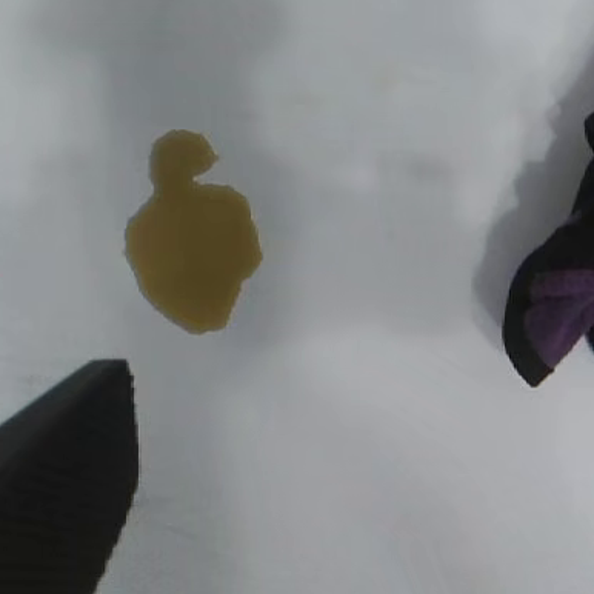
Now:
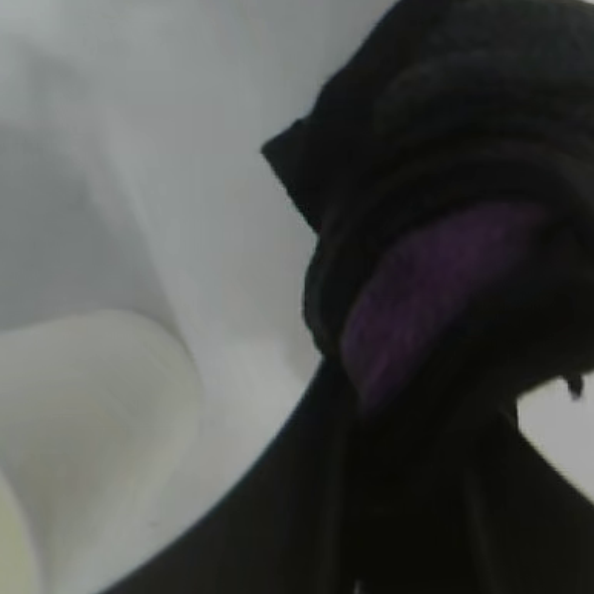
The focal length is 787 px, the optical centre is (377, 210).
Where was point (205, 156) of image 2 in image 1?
[44, 254]
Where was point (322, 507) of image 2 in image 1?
on the gripper
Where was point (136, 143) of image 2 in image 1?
[6, 254]
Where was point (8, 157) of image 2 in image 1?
out of view
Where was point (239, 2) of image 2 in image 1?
[55, 165]
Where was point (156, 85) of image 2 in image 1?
[14, 219]
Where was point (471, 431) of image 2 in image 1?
on the gripper
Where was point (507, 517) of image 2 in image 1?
on the gripper
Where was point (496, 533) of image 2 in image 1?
on the gripper
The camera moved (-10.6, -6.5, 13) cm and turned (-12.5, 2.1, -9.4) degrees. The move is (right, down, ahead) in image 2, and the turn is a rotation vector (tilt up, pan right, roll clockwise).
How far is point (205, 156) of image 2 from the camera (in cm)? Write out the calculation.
Match in image 1: (44, 254)
Lens distortion: small
Without the rotation = (44, 254) rotated by (12.5, -2.1, 9.4) degrees = (14, 21)
Disparity in x = 14 - 205 = -191 px
Pixels from centre = 14 - 377 = -363 px
Depth = (focal length * move right - pixels from centre * move ahead) / disparity = (787 * (-10.6) - (-363) * 13) / (-191) = (-8342.2 - (-4719)) / (-191) = -3623.2 / (-191) = 19.0 cm
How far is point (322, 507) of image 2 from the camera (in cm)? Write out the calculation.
Match in image 1: it moves with the camera, so can't triangulate
Depth by eye ~ 7.8 cm
